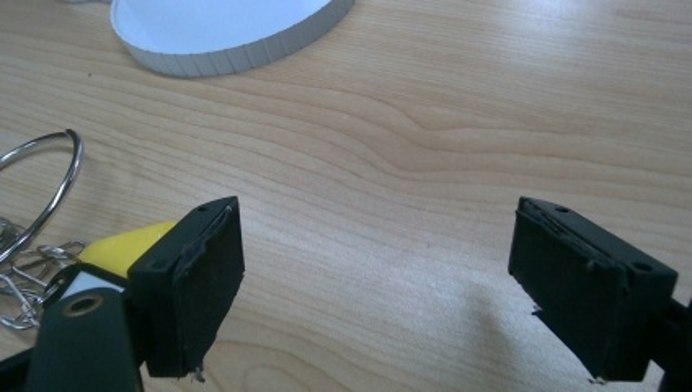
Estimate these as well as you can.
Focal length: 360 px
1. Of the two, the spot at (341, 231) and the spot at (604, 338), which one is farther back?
spot at (341, 231)
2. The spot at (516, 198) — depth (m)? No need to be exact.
0.14
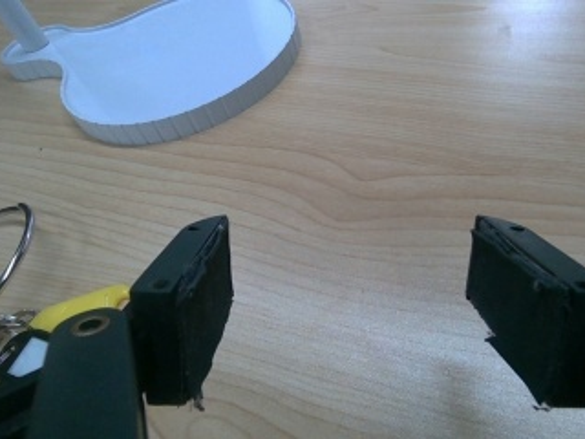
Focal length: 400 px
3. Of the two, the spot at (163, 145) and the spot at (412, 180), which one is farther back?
spot at (163, 145)
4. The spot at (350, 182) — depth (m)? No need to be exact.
0.19
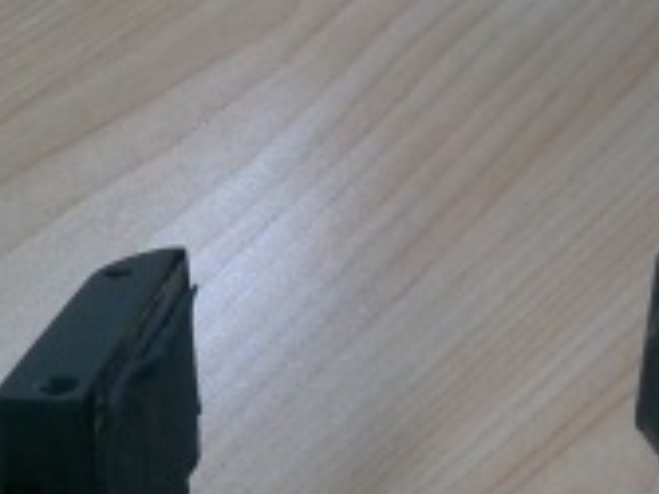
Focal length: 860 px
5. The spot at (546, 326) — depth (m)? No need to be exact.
0.18
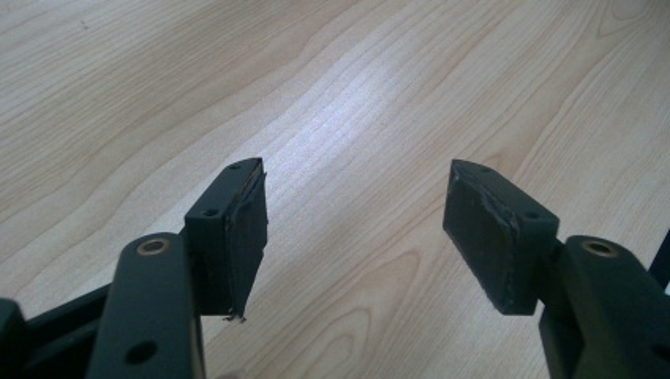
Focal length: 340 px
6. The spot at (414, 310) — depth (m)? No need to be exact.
0.16
